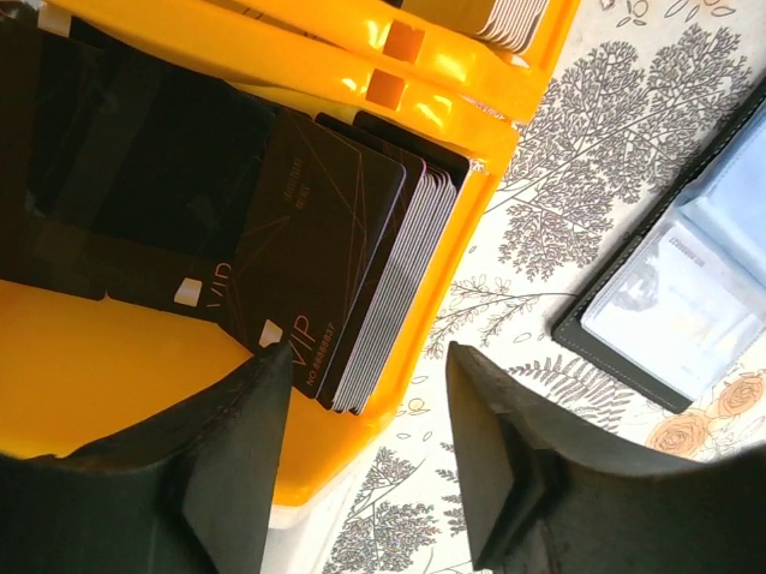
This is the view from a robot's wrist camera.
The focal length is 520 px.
lateral offset of the yellow bin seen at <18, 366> from the gripper fingers?

11 centimetres to the left

How far must the fingertips go to be at the card holder seen at <573, 336>?

13 centimetres

